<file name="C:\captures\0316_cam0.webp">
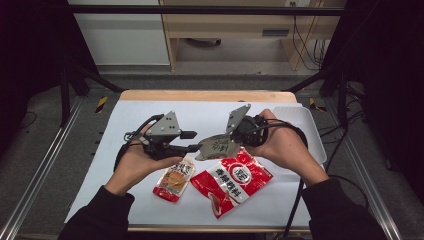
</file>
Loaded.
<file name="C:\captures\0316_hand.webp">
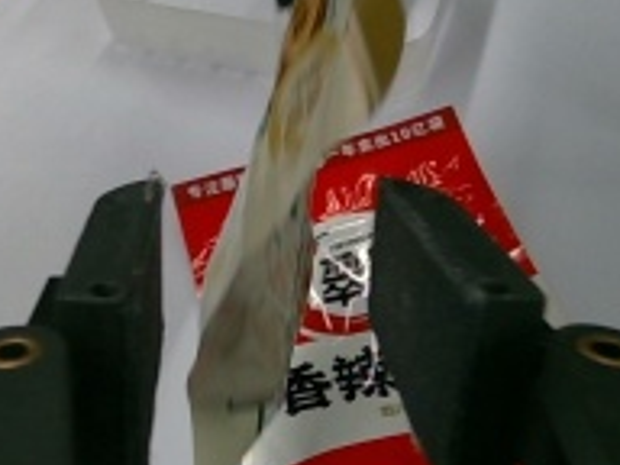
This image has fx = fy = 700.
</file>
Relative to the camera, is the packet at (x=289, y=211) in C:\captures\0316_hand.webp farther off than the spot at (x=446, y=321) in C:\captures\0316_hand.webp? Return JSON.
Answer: {"answer": true}
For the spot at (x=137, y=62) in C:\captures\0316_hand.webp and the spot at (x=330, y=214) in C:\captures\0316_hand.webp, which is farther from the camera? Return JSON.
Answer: {"answer": "spot at (x=137, y=62) in C:\\captures\\0316_hand.webp"}
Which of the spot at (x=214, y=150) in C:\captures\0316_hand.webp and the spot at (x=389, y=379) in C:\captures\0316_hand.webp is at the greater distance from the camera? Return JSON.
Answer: {"answer": "spot at (x=214, y=150) in C:\\captures\\0316_hand.webp"}
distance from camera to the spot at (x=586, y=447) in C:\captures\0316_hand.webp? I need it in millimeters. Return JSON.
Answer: {"answer_mm": 66}
